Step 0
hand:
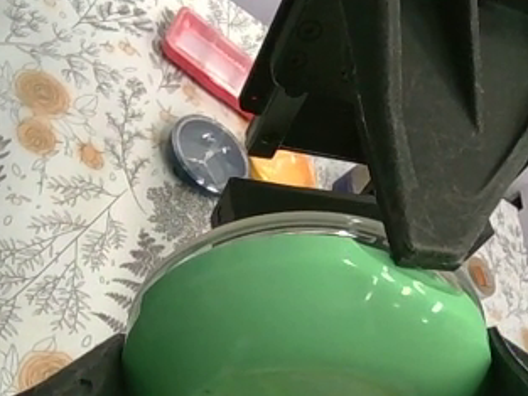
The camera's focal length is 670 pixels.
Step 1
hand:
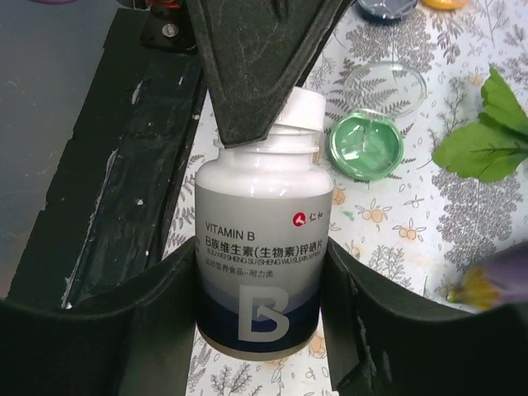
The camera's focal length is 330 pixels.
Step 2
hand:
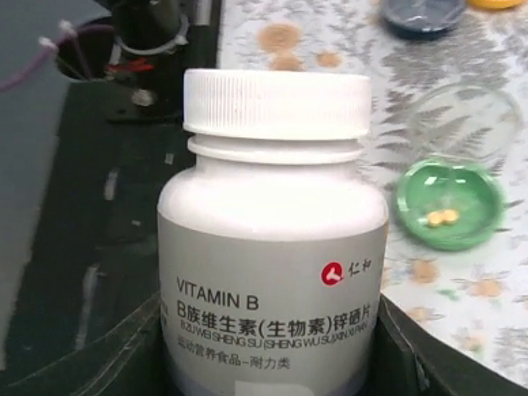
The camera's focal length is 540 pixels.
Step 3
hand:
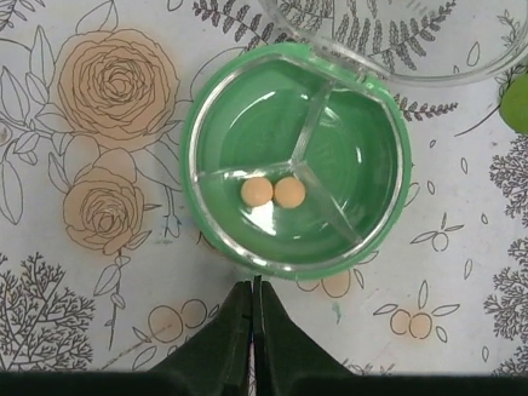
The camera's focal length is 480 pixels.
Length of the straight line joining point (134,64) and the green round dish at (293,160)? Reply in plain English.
Point (134,64) and the green round dish at (293,160) are 6.1 centimetres apart.

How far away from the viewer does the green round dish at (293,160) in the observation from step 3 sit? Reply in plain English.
The estimated depth of the green round dish at (293,160) in the observation from step 3 from the camera is 15.8 centimetres.

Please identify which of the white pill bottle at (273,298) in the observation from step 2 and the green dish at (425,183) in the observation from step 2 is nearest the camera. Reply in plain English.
Of the white pill bottle at (273,298) in the observation from step 2 and the green dish at (425,183) in the observation from step 2, the one in front from the camera's view is the white pill bottle.

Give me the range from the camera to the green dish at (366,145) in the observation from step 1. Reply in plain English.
The distance from the camera to the green dish at (366,145) in the observation from step 1 comes out to 33.4 centimetres.

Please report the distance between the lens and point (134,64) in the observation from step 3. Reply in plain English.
Point (134,64) in the observation from step 3 appears at a camera distance of 15.9 centimetres.

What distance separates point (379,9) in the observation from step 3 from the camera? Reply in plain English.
Along the camera's viewing axis, point (379,9) in the observation from step 3 is 17.4 centimetres out.

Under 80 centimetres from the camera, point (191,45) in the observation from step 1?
yes

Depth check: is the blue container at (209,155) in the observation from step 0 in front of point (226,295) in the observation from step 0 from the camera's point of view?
no

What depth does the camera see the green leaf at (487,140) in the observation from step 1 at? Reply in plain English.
Seen from the camera, the green leaf at (487,140) in the observation from step 1 lies at a depth of 32.3 centimetres.

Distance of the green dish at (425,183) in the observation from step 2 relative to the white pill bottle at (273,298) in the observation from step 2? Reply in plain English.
As the crow flies, the white pill bottle at (273,298) in the observation from step 2 to the green dish at (425,183) in the observation from step 2 is 31.5 centimetres.

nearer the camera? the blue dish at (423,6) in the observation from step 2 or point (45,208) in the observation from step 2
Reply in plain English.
Of the two, the blue dish at (423,6) in the observation from step 2 and point (45,208) in the observation from step 2, the one nearest the camera is point (45,208) in the observation from step 2.

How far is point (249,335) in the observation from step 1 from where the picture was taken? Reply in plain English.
In camera coordinates, point (249,335) in the observation from step 1 has a depth of 11.0 centimetres.

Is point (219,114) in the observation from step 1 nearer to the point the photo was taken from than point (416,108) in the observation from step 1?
yes

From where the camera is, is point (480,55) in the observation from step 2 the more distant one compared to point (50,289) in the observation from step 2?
yes

